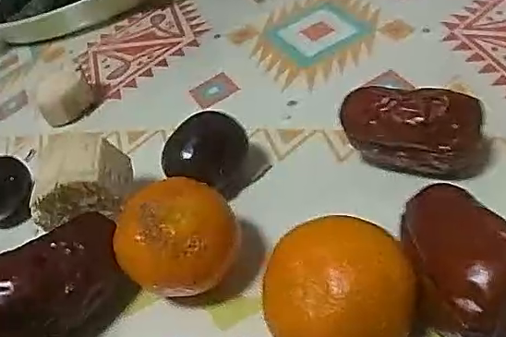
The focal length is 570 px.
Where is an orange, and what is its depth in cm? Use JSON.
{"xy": [338, 277], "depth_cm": 11.5}
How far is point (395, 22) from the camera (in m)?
0.229
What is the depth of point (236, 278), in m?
0.162
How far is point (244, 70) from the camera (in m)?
0.229
